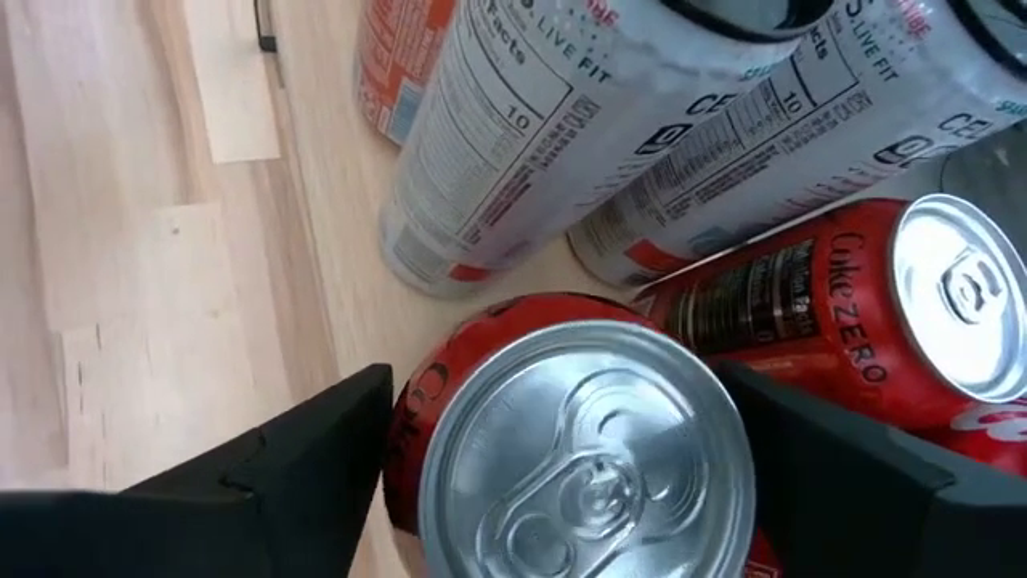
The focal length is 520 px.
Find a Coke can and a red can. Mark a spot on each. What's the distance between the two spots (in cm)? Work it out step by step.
Coke can: at (568, 459), depth ≈ 8.0 cm
Red can: at (986, 434), depth ≈ 13.7 cm
Difference in the image plane ≈ 11.9 cm
Depth difference = 13.7 − 8.0 = 5.7 cm
Total distance = √(difference in the image plane² + depth difference²) = √(11.9² + 5.7²) = 13.2 cm
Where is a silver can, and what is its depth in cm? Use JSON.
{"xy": [901, 85], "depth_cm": 10.8}
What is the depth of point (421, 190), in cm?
14.3
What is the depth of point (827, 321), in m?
0.13
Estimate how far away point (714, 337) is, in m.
0.17
